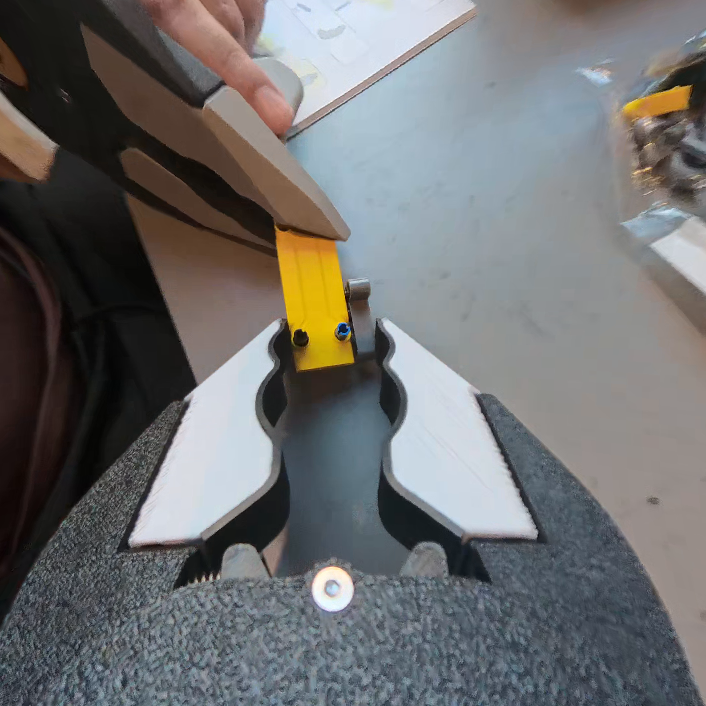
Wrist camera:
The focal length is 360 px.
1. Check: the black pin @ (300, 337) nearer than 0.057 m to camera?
No.
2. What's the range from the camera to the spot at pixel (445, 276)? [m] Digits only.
0.163
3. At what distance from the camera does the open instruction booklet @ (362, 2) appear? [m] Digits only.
0.201
